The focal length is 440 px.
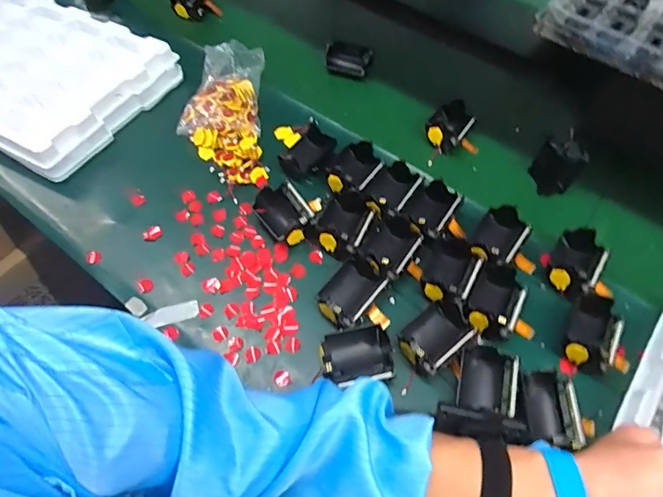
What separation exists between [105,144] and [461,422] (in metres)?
0.57

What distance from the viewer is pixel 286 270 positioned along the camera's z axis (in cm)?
51.6

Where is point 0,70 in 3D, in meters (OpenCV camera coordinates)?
(-0.477, -0.257, 0.648)

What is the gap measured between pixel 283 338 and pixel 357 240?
13.7 cm

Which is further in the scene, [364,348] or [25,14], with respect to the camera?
[25,14]

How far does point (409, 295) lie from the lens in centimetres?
49.4

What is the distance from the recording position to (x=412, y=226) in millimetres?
511

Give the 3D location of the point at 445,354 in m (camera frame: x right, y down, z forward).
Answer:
(0.112, 0.104, 0.432)

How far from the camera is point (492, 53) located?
768mm

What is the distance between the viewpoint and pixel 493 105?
2.693ft

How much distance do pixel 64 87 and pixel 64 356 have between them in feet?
1.68

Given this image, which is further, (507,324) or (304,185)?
(304,185)

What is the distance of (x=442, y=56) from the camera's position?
0.79 metres

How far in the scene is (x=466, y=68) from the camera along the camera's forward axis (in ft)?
2.60

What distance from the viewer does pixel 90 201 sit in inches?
22.62

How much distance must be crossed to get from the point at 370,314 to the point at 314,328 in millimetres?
61

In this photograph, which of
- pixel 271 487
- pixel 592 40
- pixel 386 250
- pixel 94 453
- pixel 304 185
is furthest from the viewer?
pixel 592 40

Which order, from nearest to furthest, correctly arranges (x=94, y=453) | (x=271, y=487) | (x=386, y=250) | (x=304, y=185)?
(x=94, y=453)
(x=271, y=487)
(x=386, y=250)
(x=304, y=185)

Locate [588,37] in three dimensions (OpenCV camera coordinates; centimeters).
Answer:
(39.5, -32.4, 67.3)

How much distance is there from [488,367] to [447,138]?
309mm

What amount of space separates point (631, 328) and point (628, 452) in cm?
21.2

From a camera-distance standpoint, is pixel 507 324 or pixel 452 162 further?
pixel 452 162

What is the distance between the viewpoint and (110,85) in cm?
60.7
